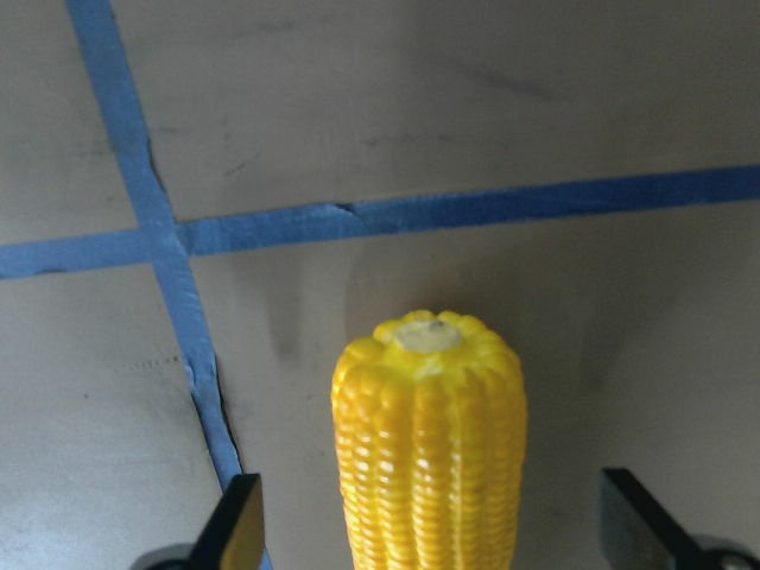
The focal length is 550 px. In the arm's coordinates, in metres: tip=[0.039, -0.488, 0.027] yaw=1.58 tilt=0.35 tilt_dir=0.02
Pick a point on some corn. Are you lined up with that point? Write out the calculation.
Corn: at (431, 406)
Going straight down, the gripper lands at: (425, 484)
Error right in the image ≈ -0.002 m
Error up in the image ≈ 0.044 m
Image right, in the arm's axes = (cos(yaw), sin(yaw)) = (cos(1.58), sin(1.58)) = (-0.009, 1.000)
Image up, in the arm's axes = (-sin(yaw), cos(yaw)) = (-1.000, -0.009)
Move = error right × image right + error up × image up = -0.002 × (-0.009, 1.000) + 0.044 × (-1.000, -0.009) = (-0.044, -0.002) m
Target = tip + move = (0.039, -0.488) + (-0.044, -0.002) = (-0.005, -0.490) m
Distance to move = √((-0.044)² + (-0.002)²) = 0.044 m
Lined up (within 0.02 m)? 0.044 ≥ 0.02, so no
